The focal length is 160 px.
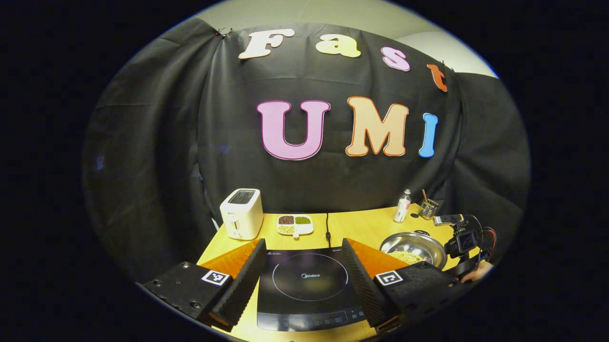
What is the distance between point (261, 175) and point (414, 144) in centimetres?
78.1

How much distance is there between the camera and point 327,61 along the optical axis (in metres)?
0.499

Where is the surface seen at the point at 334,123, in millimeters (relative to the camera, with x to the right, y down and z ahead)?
(124, -236, 587)

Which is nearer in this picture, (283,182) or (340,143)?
(340,143)

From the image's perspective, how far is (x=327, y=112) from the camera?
572 millimetres

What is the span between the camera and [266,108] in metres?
0.570

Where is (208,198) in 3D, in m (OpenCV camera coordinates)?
(-0.495, 0.142, 0.669)

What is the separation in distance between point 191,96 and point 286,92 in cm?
46.8

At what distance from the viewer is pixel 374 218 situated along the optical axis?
0.671 metres

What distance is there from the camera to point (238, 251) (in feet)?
0.357

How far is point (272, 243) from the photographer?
1.663 ft

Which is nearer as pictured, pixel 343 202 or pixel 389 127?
pixel 389 127

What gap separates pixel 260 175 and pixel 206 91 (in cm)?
55.9

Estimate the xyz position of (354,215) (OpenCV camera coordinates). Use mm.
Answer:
(252, 236, 712)

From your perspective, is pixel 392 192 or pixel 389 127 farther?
pixel 392 192

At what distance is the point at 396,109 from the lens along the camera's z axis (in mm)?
552

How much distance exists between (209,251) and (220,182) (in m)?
0.381

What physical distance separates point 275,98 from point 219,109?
269mm

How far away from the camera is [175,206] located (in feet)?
1.658

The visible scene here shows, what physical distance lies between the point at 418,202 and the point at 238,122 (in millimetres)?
1134

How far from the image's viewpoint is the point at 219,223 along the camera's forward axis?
2.322ft
